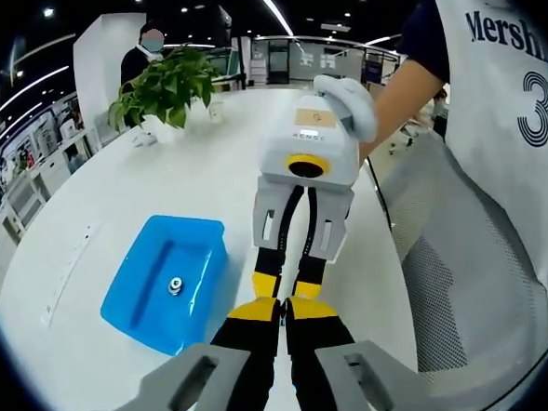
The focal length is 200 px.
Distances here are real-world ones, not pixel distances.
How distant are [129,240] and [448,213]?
540 mm

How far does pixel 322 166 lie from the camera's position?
12.3 centimetres

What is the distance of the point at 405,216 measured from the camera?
0.303 metres

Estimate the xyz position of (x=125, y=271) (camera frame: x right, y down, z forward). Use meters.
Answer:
(-0.188, 0.081, 0.184)

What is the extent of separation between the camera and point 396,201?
327 millimetres

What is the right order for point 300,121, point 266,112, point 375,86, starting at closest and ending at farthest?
point 300,121
point 266,112
point 375,86

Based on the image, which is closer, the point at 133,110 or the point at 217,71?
the point at 133,110

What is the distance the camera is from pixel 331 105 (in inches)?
4.76

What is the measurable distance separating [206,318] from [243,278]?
0.071m

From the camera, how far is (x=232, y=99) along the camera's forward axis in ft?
3.780

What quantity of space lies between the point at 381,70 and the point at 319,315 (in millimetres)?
6557

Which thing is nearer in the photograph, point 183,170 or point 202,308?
point 202,308

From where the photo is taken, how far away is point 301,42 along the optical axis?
14.939 ft

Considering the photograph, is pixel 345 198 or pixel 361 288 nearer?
pixel 345 198

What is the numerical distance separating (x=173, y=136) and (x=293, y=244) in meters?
0.590

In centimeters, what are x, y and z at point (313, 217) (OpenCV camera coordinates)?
(3.4, 1.0, 17.1)

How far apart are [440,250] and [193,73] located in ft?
2.423

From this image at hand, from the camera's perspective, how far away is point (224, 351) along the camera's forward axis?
52 millimetres

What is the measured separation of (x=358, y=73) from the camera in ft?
15.660

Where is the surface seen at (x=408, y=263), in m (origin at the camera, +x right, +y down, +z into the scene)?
(0.225, 0.097, 0.262)

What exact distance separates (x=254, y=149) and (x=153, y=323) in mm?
461

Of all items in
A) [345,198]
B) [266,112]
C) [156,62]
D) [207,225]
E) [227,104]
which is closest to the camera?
[345,198]

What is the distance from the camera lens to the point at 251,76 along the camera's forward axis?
560.8 centimetres
